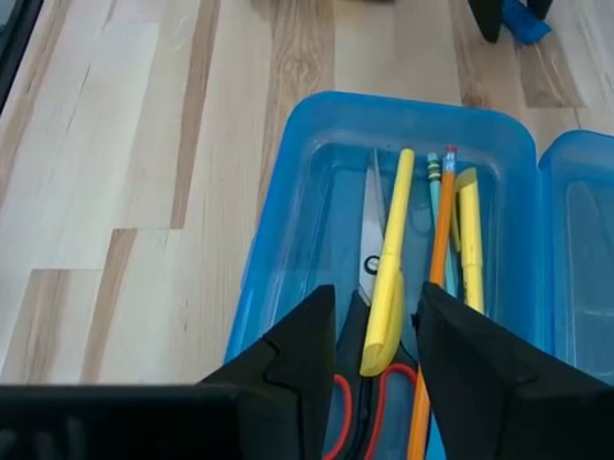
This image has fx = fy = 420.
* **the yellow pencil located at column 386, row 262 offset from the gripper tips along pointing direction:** 10.7 centimeters.
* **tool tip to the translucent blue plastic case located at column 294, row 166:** 15.6 centimeters.
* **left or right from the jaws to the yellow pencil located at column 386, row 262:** Right.
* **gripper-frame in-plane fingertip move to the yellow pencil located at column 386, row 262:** 1.6 centimeters to the right, 3.7 centimeters down.
